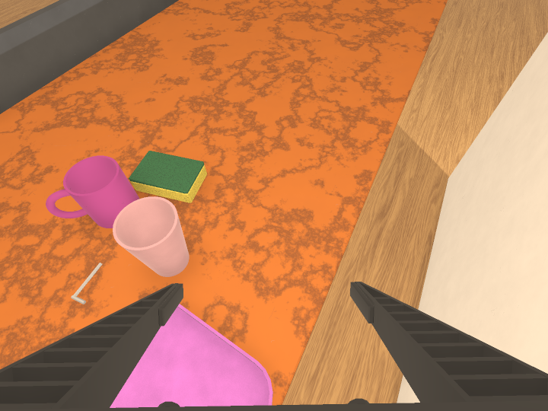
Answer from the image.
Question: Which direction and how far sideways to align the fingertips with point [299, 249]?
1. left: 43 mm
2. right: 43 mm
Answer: 2

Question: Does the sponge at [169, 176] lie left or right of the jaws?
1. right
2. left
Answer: 2

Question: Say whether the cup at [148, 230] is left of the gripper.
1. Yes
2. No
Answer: 1

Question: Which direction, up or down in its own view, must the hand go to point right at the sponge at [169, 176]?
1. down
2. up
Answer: 2

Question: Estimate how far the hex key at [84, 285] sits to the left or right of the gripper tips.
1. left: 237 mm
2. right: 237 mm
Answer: 1

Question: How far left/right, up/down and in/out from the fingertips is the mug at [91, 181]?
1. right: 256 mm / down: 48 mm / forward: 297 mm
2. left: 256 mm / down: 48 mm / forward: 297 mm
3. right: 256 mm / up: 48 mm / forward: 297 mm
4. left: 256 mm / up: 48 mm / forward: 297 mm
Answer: 4

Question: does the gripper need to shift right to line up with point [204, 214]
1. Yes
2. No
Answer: 2

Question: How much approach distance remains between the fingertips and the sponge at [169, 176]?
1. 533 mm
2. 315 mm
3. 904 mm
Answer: 2

